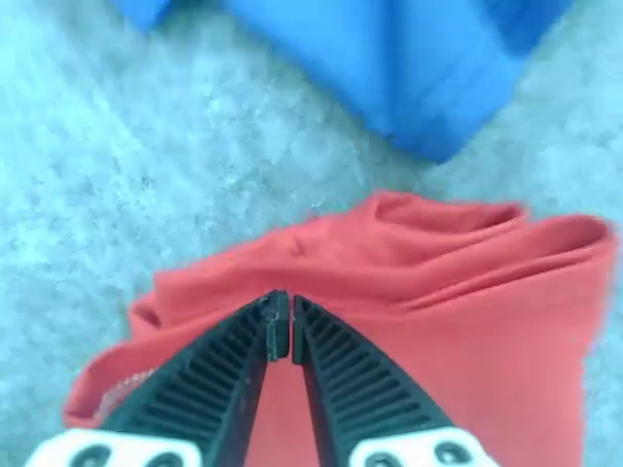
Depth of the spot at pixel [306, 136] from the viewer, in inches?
~5.5 inches
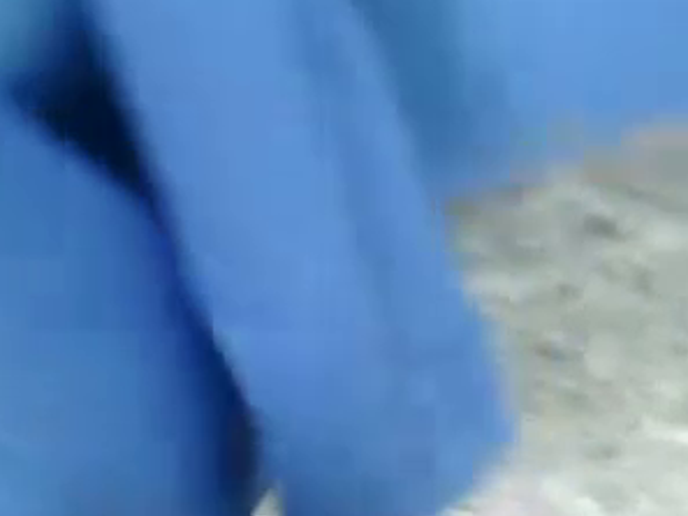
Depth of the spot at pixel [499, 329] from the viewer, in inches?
~5.0 inches
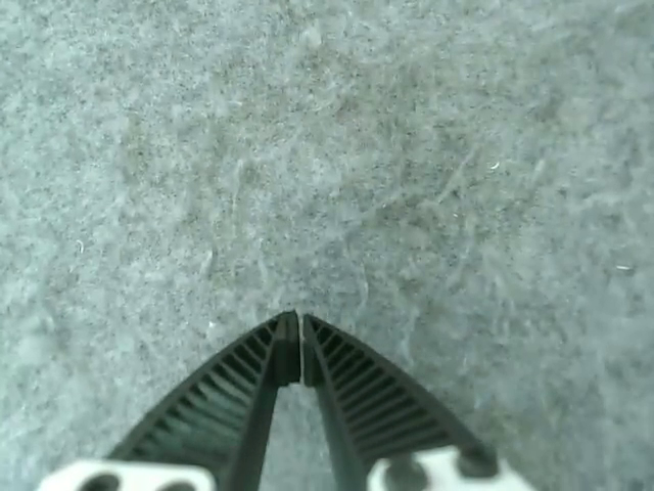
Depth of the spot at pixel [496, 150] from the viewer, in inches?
~6.7 inches
